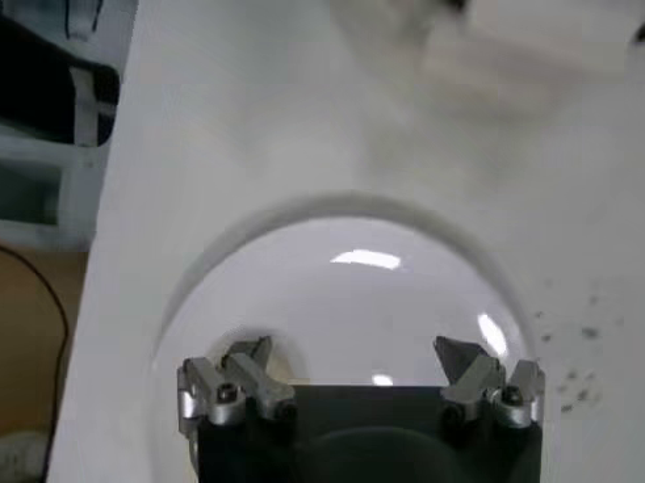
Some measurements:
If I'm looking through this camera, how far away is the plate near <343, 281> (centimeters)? around 36.8 cm
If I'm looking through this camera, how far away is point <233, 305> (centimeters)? around 35.7 cm
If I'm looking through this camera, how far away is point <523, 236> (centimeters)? around 38.3 cm
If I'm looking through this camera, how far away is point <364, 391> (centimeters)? around 16.1 cm
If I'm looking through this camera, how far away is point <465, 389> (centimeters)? around 15.7 cm
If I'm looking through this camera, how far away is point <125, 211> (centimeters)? around 36.9 cm
